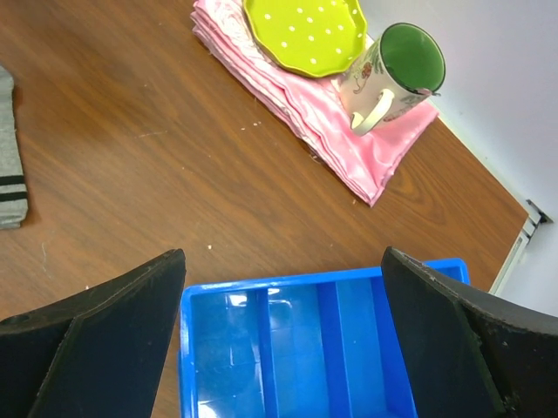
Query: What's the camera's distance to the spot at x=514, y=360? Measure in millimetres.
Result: It's about 64 mm away.
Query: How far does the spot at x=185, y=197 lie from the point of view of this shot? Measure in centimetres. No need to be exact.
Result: About 43 cm.
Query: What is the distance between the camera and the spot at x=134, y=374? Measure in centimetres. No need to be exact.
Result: It's about 10 cm away.
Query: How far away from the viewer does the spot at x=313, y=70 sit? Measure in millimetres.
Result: Its depth is about 505 mm.
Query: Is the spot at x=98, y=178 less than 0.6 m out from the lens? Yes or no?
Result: yes
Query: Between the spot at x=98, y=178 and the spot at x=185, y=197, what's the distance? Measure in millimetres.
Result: Somewhere around 101 mm.
